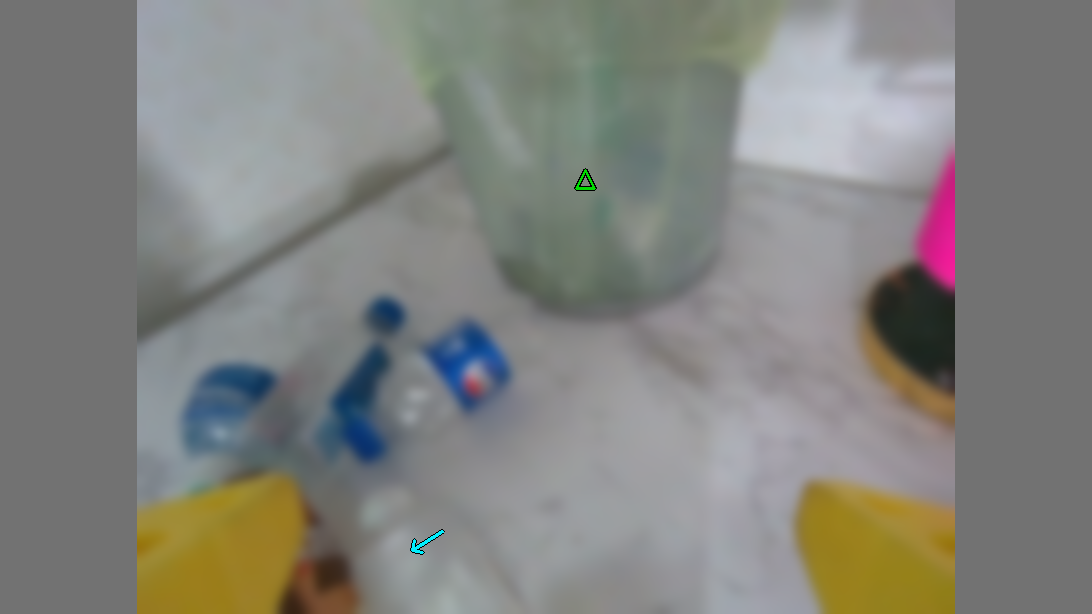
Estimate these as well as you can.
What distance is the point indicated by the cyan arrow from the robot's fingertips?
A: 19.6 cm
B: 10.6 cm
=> A: 19.6 cm
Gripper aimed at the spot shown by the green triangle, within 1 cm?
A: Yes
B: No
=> B: No
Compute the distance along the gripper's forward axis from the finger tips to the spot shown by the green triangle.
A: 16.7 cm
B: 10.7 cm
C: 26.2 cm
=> C: 26.2 cm
